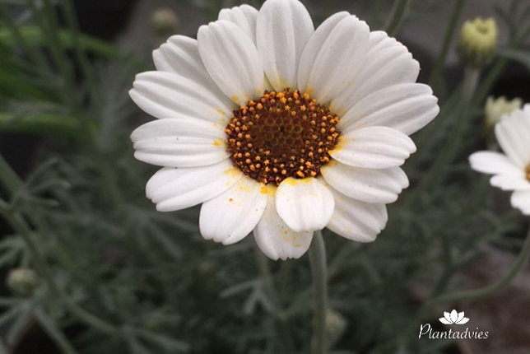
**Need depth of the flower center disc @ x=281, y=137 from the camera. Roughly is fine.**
6 in.

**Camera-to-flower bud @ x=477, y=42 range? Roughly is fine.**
7 in.

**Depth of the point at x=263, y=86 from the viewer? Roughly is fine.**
6 in.

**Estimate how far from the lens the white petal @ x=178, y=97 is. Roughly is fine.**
5 in.

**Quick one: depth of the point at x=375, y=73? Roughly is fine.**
5 in.

